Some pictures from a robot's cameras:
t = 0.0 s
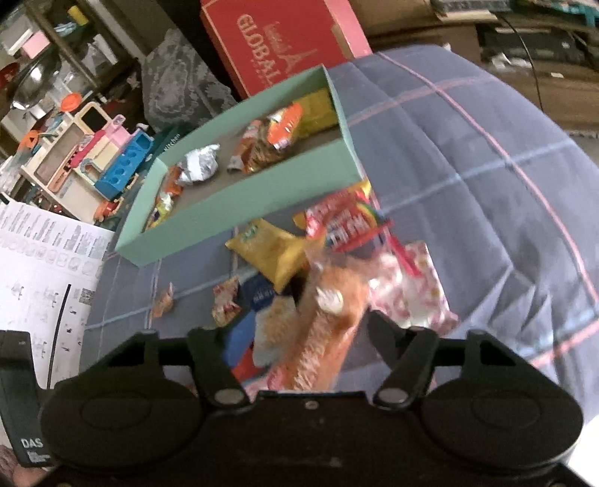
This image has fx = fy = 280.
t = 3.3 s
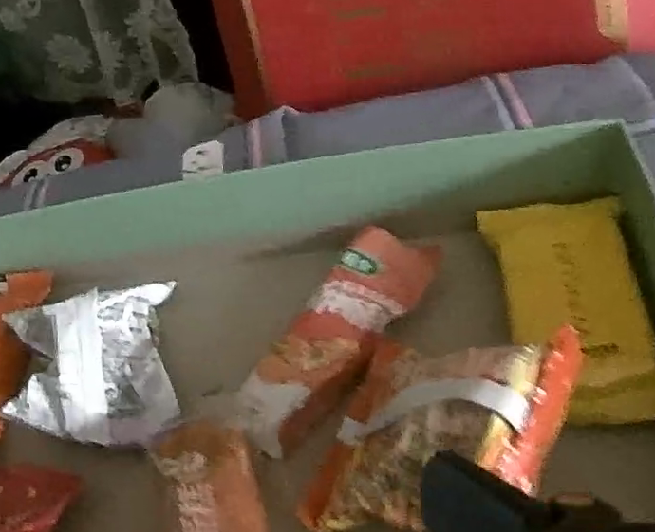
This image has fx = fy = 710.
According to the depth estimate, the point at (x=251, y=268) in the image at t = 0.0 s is twenty-nine centimetres from the camera.
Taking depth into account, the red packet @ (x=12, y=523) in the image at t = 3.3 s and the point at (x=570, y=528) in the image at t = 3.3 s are twenty-six centimetres apart.
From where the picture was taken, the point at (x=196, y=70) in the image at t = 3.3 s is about eighty-five centimetres away.
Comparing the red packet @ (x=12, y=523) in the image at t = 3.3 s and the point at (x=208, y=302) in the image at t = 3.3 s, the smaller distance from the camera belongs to the red packet @ (x=12, y=523) in the image at t = 3.3 s.
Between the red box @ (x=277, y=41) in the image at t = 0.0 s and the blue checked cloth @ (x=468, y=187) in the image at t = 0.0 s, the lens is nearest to the blue checked cloth.
